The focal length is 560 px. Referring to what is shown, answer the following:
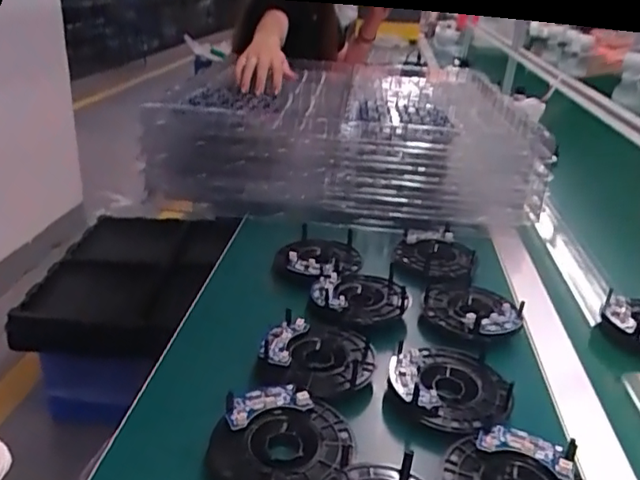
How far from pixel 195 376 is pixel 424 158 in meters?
0.43

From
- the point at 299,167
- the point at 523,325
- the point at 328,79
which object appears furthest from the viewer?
the point at 328,79

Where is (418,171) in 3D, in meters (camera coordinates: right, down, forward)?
(0.132, -0.092, 0.749)

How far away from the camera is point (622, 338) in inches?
22.96

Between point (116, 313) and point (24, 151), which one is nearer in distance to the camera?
point (116, 313)

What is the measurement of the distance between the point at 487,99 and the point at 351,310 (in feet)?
2.42

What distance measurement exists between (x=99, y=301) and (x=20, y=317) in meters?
0.17

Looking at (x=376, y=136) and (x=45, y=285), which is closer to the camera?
(x=376, y=136)

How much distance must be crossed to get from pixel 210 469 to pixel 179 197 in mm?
489

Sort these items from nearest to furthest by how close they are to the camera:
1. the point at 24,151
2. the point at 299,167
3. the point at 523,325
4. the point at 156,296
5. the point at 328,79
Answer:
the point at 523,325 → the point at 299,167 → the point at 328,79 → the point at 156,296 → the point at 24,151

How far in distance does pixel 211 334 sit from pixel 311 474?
6.56 inches

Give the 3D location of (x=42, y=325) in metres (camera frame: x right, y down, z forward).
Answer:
(-0.606, 0.187, 1.215)

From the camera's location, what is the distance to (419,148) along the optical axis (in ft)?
2.41

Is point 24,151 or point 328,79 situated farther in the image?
point 24,151

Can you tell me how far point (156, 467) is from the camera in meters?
0.41

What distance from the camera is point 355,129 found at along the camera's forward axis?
2.468 feet

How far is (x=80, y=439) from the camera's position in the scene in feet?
4.04

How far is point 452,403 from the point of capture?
448mm

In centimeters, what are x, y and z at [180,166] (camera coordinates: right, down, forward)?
(-20.9, -11.0, 83.5)

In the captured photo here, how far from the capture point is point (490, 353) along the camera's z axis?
506 millimetres

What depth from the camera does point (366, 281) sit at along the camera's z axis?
611 millimetres

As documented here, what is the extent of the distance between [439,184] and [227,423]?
474mm

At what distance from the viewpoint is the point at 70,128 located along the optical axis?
2063mm
